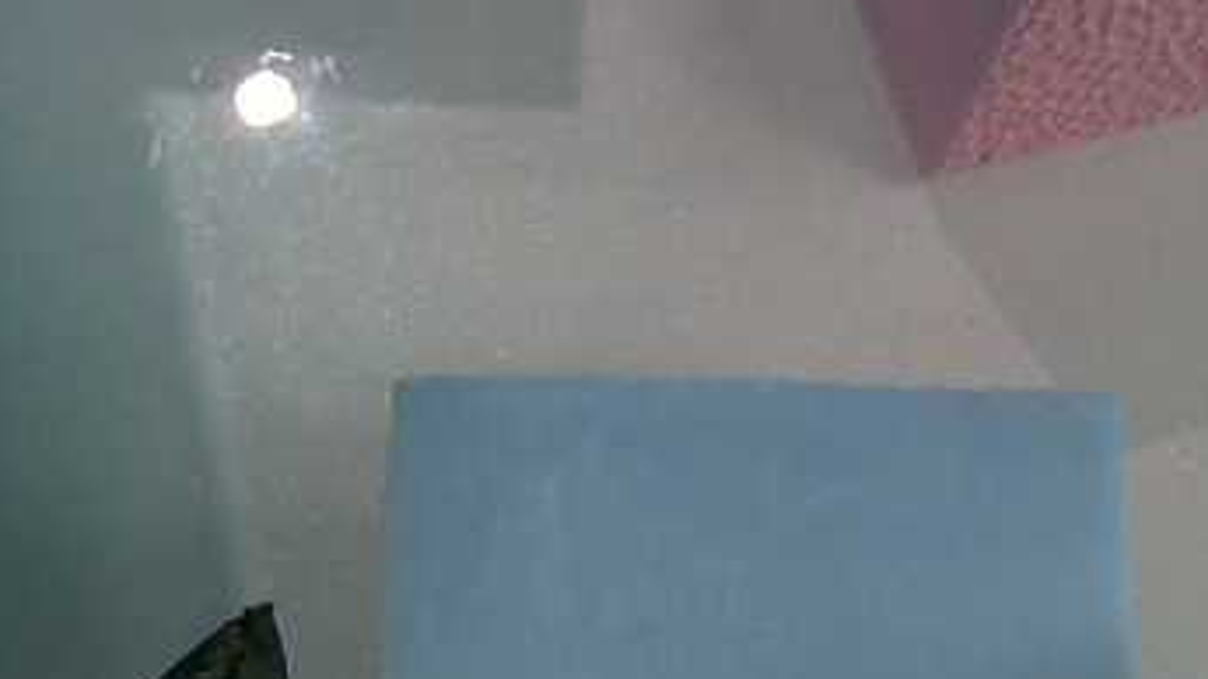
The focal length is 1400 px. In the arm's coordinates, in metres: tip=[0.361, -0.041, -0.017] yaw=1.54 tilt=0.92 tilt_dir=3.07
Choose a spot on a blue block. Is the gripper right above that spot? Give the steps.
Blue block: at (758, 663)
Going straight down, the gripper lands at: (804, 607)
Offset right in the image ≈ -0.004 m
Offset up in the image ≈ -0.004 m
Image right, in the arm's axes = (cos(yaw), sin(yaw)) = (cos(1.54), sin(1.54)) = (0.031, 1.000)
Image up, in the arm's axes = (-sin(yaw), cos(yaw)) = (-1.000, 0.031)
Move = offset right × image right + offset up × image up = -0.004 × (0.031, 1.000) + (-0.004) × (-1.000, 0.031) = (0.004, -0.004) m
New position = tip + move = (0.361, -0.041) + (0.004, -0.004) = (0.365, -0.045) m
Distance to move = √(0.004² + (-0.004)²) = 0.006 m
Lined up (within 0.02 m)? 0.006 < 0.02, so yes
